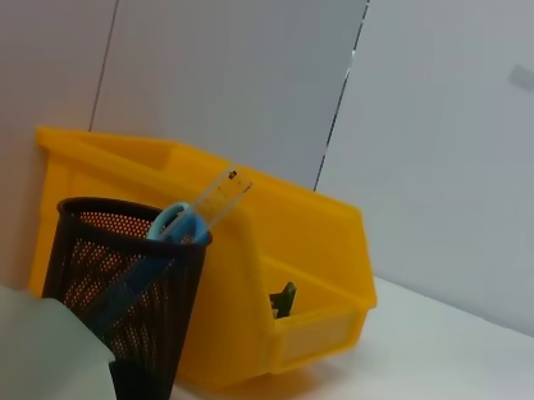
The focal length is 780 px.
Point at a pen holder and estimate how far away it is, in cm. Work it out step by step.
Pixel: (99, 254)
Edges: (66, 305), (187, 327)
Apparent size = √((187 - 66)² + (327 - 305)²) = 123 px
Physical size ≈ 6.4 cm
Distance = focal length × physical size / apparent size = 780 × 6.4 / 123 = 40.6 cm
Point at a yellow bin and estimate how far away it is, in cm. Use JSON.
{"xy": [287, 233], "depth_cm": 58.9}
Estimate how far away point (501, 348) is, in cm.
77.5
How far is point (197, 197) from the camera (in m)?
0.452
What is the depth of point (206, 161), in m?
0.628
